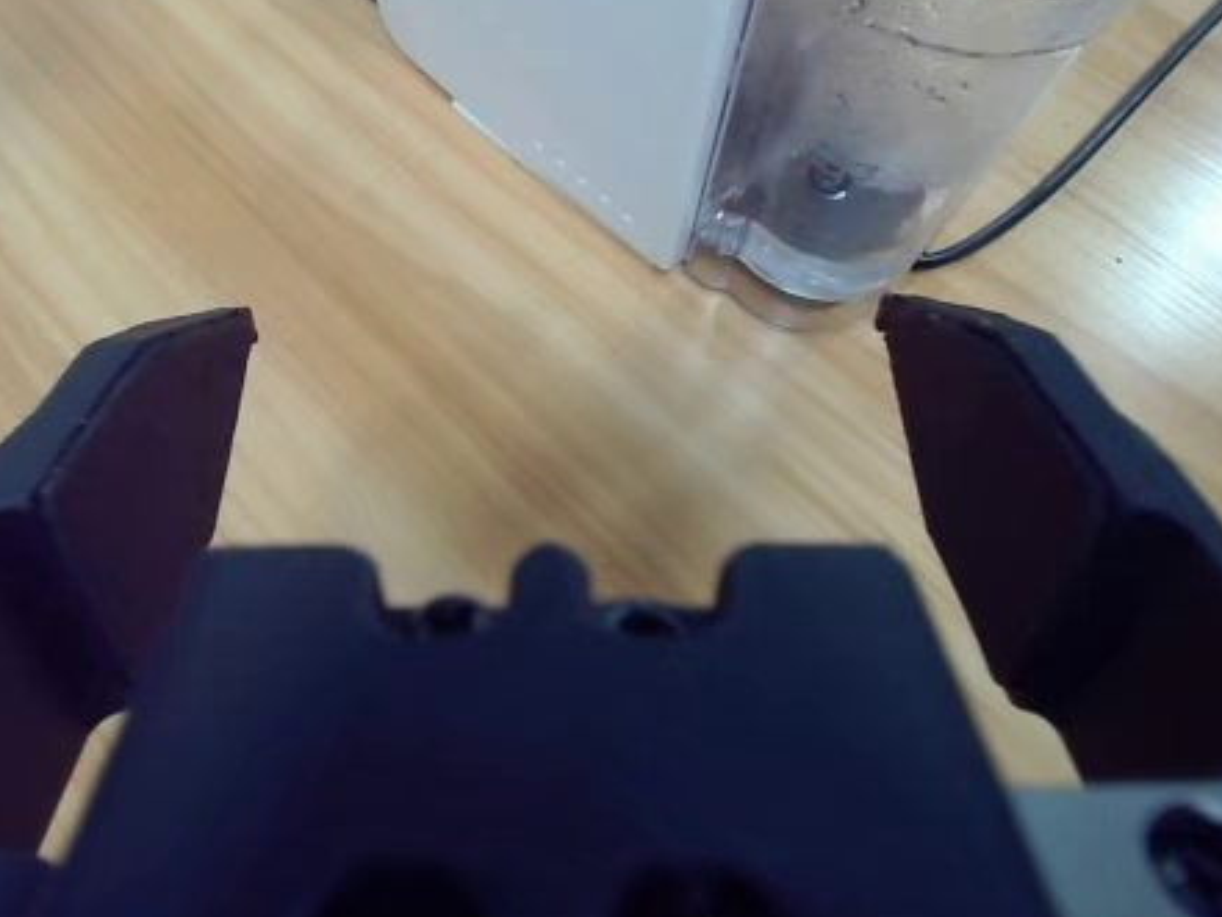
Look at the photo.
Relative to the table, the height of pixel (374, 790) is 0.23 m.
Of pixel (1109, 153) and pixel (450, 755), pixel (450, 755) is higher.
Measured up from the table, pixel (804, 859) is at 0.23 m.
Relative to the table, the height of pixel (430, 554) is 0.00 m.
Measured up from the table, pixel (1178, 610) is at 0.21 m.
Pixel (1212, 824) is 0.23 m above the table.
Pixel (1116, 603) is 0.20 m above the table.
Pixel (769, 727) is 0.23 m above the table.
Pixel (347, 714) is 0.23 m above the table.
